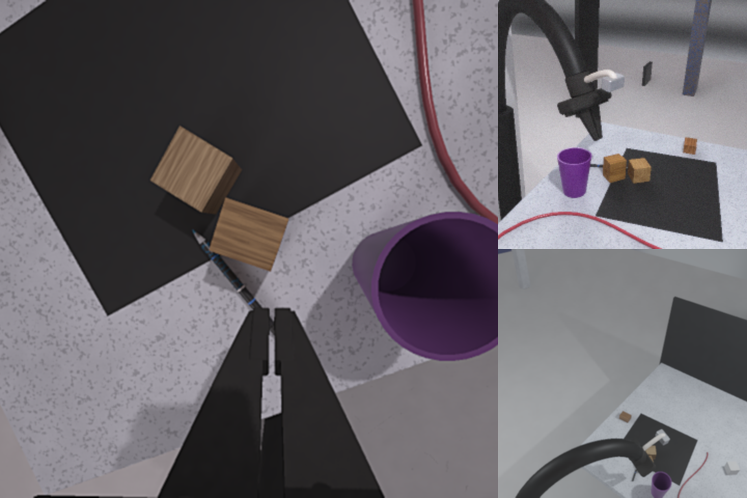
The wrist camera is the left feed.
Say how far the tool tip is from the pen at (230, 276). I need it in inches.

3.5 inches

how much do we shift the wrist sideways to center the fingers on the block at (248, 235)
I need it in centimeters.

Left by 1.5 centimeters

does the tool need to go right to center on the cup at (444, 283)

Yes

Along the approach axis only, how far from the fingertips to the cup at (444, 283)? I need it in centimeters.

4.4 centimeters

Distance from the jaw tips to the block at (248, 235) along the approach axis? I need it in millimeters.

52 millimeters

